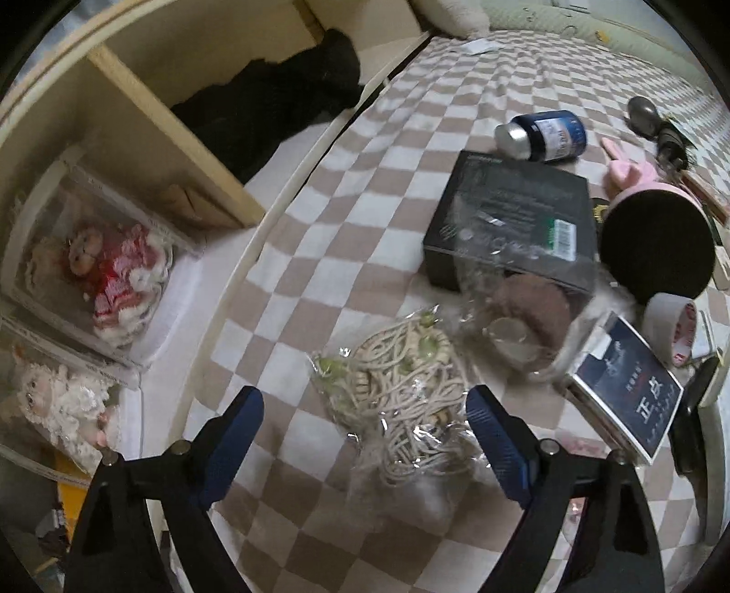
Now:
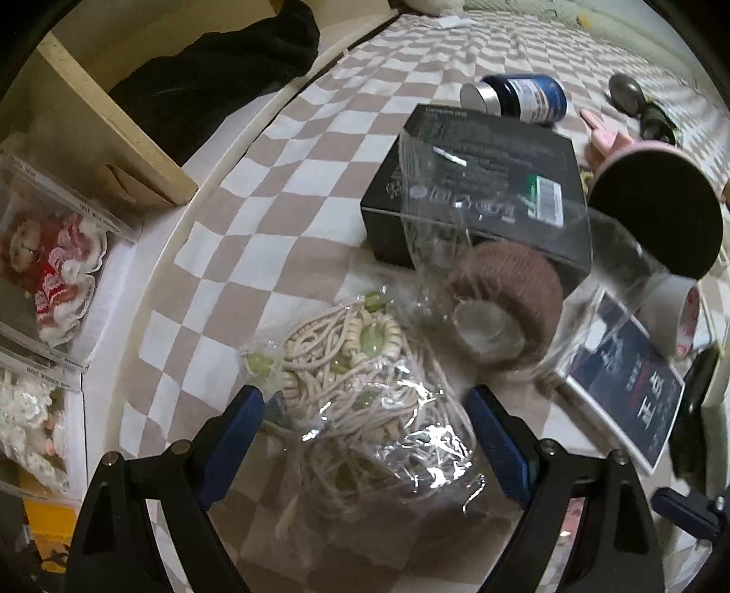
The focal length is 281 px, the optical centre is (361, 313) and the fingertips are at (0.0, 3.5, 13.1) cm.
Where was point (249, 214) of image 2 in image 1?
[316, 239]
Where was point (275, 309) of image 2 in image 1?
[346, 323]
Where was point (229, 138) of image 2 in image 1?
[287, 166]
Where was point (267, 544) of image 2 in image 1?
[332, 516]
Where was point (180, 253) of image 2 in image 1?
[252, 271]
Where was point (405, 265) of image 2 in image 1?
[453, 290]
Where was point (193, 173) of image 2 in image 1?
[258, 197]
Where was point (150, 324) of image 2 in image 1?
[224, 331]
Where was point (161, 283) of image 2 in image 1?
[235, 296]
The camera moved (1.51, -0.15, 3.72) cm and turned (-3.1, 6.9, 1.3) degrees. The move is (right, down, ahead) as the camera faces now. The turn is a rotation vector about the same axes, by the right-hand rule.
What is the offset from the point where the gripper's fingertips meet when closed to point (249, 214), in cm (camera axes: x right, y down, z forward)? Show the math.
In image 1: (316, 239)
Lens distortion: too large to triangulate
Estimated depth ≈ 19.0 cm
Right of the camera ≈ -8.4 cm
Down from the camera ≈ -7.5 cm
Offset = (right, down, depth) - fingertips = (-8.4, -7.5, 19.0) - (0.0, 3.5, 13.1) = (-8.4, -11.0, 5.9) cm
Between the fingers? no
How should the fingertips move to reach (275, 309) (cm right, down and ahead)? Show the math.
In image 1: (346, 323)
Lens distortion: too large to triangulate
Estimated depth ≈ 15.1 cm
Right of the camera ≈ -4.8 cm
Down from the camera ≈ -0.2 cm
Offset = (right, down, depth) - fingertips = (-4.8, -0.2, 15.1) - (0.0, 3.5, 13.1) = (-4.8, -3.7, 2.0) cm
Between the fingers? no
